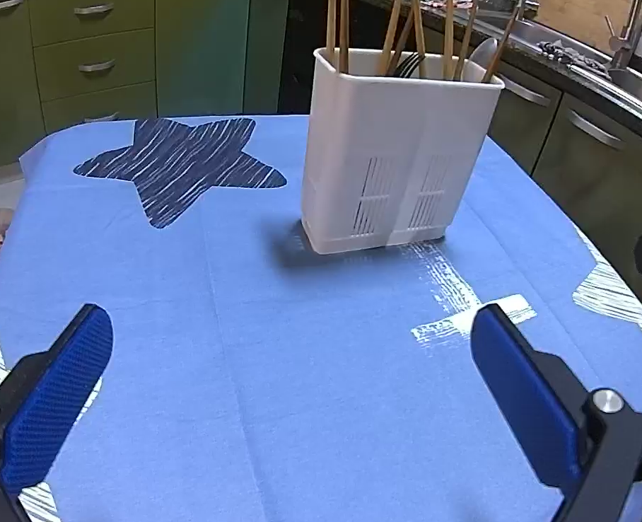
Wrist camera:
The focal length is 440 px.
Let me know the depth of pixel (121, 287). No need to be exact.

approx. 12 inches

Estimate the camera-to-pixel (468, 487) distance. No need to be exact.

approx. 9 inches

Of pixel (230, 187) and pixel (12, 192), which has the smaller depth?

pixel (230, 187)

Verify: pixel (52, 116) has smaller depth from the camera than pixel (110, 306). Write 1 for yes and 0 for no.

0

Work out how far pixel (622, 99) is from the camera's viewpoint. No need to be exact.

approx. 26 inches

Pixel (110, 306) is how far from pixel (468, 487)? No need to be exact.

approx. 11 inches

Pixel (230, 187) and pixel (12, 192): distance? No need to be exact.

approx. 57 inches

